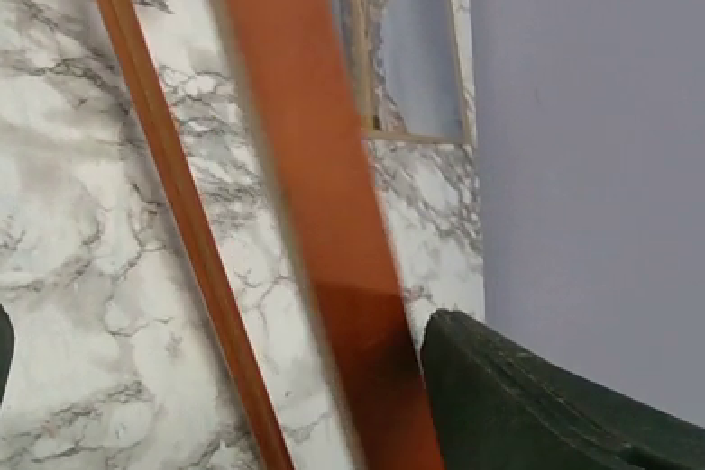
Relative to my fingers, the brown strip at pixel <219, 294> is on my left.
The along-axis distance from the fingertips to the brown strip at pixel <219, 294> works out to 19.1 centimeters.
